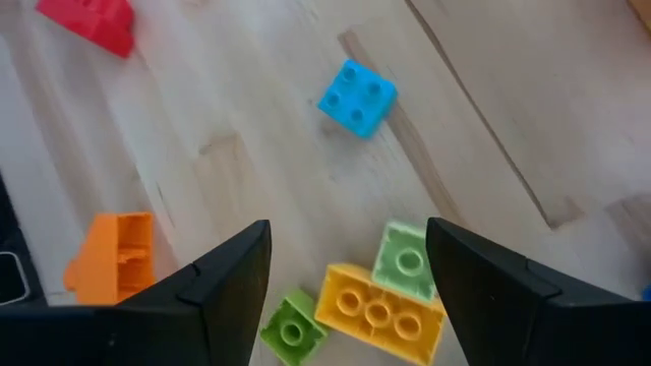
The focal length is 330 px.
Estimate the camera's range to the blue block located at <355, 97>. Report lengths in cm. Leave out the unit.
17.9
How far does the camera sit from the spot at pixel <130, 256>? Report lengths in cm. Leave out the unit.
22.8
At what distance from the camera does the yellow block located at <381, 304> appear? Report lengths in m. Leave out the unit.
0.172
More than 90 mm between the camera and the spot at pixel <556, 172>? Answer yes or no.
Yes.
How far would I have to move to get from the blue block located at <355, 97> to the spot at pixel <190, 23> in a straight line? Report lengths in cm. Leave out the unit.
14.6
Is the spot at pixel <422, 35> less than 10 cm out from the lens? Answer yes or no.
No.
